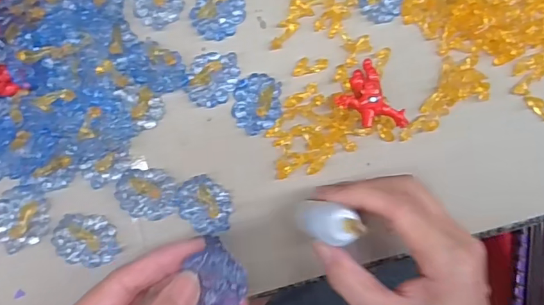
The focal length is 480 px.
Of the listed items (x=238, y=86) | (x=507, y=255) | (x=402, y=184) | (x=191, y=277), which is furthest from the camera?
(x=507, y=255)

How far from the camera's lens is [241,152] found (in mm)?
312

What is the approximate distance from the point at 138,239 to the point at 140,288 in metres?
0.065

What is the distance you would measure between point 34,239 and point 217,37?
0.169 m

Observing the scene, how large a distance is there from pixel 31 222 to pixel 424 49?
0.279 meters

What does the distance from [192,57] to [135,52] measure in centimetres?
3.6

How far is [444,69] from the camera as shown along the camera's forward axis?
32.7cm

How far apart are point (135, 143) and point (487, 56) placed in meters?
0.245

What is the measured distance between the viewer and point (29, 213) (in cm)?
28.1

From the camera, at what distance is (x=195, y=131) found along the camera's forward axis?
31.0cm

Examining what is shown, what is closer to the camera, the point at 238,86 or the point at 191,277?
the point at 191,277

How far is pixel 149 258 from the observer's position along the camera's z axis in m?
0.238

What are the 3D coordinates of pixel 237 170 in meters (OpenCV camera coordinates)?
(-0.023, 0.012, 0.312)

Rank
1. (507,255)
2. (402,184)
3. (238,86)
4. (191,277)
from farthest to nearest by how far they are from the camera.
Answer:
(507,255), (238,86), (402,184), (191,277)

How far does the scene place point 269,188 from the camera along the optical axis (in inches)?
12.13

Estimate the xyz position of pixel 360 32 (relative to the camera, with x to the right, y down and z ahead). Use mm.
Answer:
(59, -80, 321)

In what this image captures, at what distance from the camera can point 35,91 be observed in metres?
0.281

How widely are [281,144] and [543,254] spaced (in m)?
0.426

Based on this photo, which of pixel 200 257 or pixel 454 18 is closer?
pixel 200 257

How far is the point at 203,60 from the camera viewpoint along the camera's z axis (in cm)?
30.6

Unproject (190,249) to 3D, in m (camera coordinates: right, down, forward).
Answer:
(-0.041, 0.049, 0.240)

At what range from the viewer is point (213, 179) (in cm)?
31.1

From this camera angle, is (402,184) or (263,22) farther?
(263,22)
